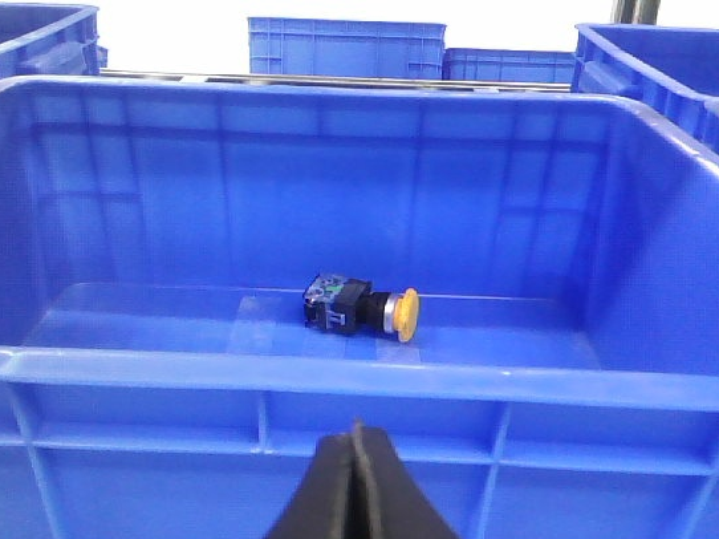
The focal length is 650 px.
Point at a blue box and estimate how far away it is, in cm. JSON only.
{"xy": [287, 45], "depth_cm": 139.5}
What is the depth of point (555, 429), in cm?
18.5
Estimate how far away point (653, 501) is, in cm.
20.1
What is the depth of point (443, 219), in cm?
48.7
